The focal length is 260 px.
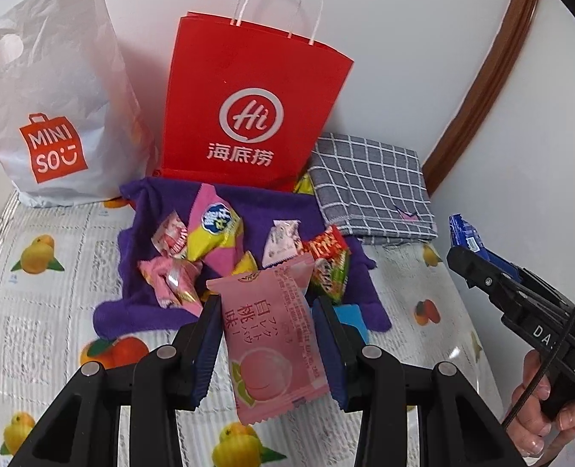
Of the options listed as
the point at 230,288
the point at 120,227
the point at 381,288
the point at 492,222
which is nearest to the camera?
the point at 230,288

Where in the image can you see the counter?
(38, 323)

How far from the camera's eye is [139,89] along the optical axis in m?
0.33

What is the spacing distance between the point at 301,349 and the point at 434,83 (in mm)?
619

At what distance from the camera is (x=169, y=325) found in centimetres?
25.0

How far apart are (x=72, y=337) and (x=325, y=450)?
314mm

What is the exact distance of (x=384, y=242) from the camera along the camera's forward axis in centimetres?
48.6

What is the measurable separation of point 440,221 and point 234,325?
768 millimetres

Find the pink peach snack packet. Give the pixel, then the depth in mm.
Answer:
(273,340), 110 mm

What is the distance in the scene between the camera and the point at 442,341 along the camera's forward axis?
39.2 centimetres

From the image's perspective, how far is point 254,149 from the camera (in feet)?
1.20

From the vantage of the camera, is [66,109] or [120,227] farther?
[120,227]

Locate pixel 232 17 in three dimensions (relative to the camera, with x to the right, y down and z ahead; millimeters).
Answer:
(-72, -313, 277)

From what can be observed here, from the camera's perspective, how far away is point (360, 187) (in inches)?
19.34

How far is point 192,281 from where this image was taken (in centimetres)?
25.4

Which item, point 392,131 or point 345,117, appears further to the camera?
point 392,131

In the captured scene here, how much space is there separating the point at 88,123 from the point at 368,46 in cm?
45.6

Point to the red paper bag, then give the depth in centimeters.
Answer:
(247, 110), 31.2 centimeters

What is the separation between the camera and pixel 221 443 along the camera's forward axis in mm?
199

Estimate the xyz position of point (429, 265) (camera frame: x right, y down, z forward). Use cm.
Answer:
(31.9, 7.1, 52.3)
